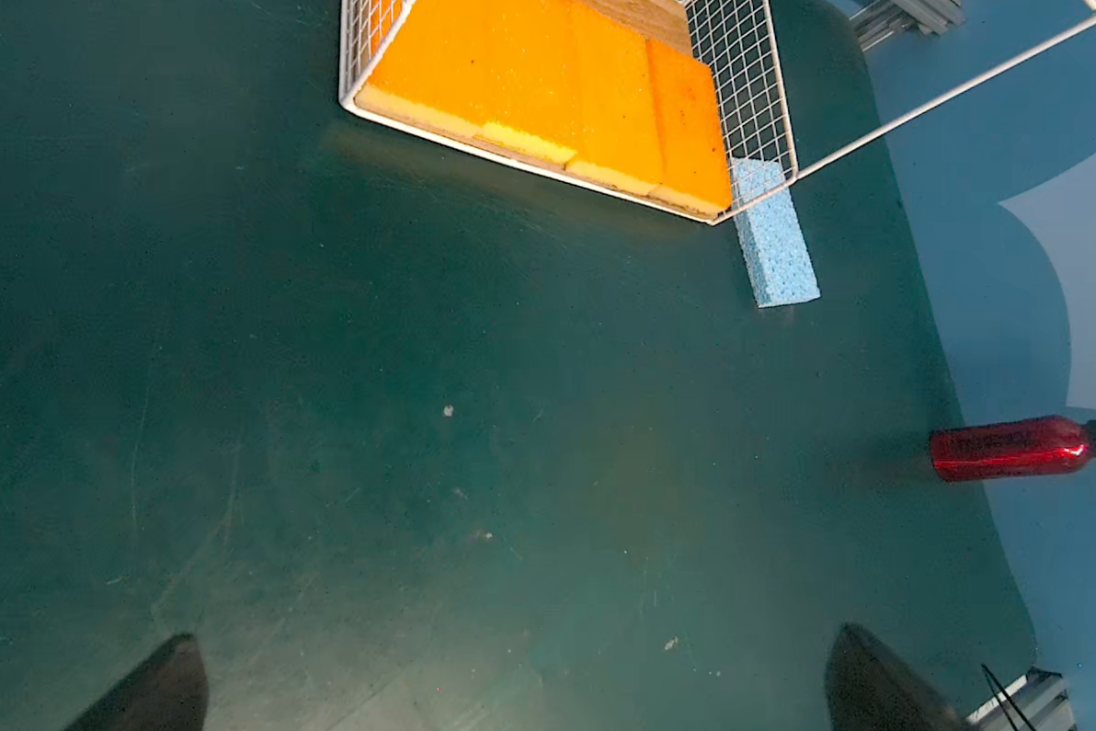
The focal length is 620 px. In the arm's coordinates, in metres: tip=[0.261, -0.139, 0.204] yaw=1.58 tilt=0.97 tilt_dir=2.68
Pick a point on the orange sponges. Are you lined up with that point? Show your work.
Orange sponges: pixel (545, 66)
Where the gripper would land, going straight down: (239, 593)
Error right in the image ≈ 0.125 m
Error up in the image ≈ 0.266 m
Image right, in the arm's axes = (cos(yaw), sin(yaw)) = (cos(1.58), sin(1.58)) = (-0.009, 1.000)
Image up, in the arm's axes = (-sin(yaw), cos(yaw)) = (-1.000, -0.009)
Move = error right × image right + error up × image up = 0.125 × (-0.009, 1.000) + 0.266 × (-1.000, -0.009) = (-0.267, 0.123) m
Goal = tip + move = (0.261, -0.139) + (-0.267, 0.123) = (-0.006, -0.016) m
Distance to move = √((-0.267)² + 0.123²) = 0.294 m
Lined up (within 0.02 m)? 0.294 ≥ 0.02, so no
